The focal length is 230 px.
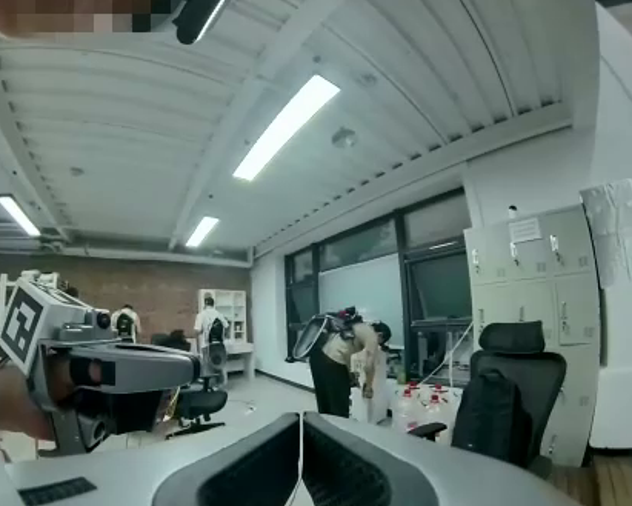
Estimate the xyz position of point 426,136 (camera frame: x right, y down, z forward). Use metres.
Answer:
(1.105, -1.205, 2.206)

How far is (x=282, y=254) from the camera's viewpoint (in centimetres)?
493.5

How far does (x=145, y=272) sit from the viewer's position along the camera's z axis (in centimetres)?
388.3

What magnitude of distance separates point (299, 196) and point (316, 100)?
6.362 ft

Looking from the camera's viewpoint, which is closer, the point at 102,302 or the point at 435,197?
the point at 435,197

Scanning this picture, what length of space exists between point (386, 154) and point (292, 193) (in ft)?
4.316

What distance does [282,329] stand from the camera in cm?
446.2

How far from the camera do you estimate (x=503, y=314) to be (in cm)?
139.5

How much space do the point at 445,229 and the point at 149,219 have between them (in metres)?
4.213

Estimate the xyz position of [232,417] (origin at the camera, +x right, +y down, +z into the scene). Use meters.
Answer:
(-0.995, 1.940, 2.227)

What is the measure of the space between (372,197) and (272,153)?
1.572 metres

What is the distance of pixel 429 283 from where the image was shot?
104.09 inches

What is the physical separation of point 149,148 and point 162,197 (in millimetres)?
989

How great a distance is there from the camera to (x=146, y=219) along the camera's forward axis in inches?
128.35

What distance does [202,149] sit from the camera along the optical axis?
85.74 inches

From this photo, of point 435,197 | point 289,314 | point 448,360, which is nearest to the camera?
point 448,360

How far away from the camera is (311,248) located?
171.02 inches

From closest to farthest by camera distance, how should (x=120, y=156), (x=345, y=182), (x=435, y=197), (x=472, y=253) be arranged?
1. (x=472, y=253)
2. (x=120, y=156)
3. (x=435, y=197)
4. (x=345, y=182)

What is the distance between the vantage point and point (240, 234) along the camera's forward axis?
4432 millimetres

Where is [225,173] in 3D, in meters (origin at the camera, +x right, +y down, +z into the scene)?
(-1.039, -0.962, 2.613)

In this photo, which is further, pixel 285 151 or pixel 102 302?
pixel 102 302

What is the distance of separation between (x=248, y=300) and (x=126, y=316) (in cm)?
257.8

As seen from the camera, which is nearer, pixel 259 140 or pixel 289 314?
pixel 259 140
